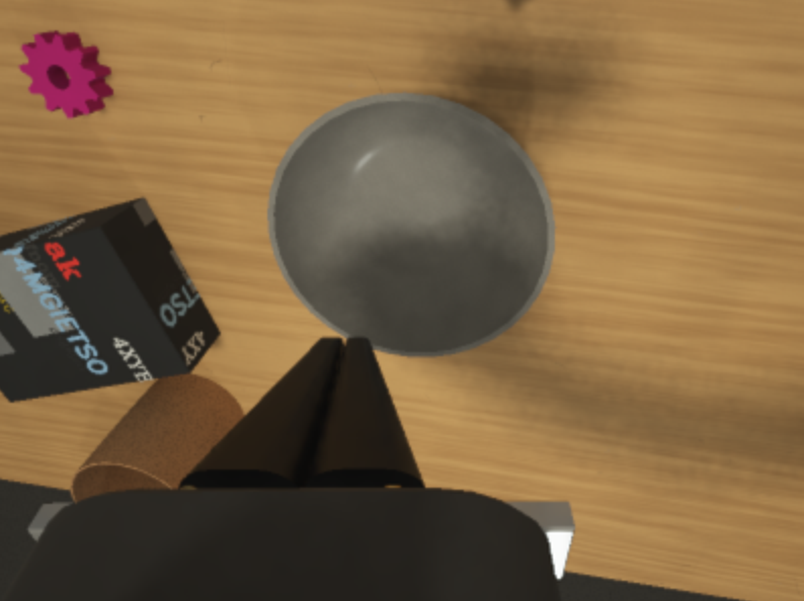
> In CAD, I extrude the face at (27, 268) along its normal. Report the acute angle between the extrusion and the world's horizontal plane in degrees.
90°.
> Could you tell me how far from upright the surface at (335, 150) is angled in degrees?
39°.
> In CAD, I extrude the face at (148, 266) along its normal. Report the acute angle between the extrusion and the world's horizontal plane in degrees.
0°.
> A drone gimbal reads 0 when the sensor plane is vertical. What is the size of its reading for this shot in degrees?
56°.
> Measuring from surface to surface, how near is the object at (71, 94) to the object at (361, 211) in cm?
10.2 cm.
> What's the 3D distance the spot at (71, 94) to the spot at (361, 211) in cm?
14.7 cm.
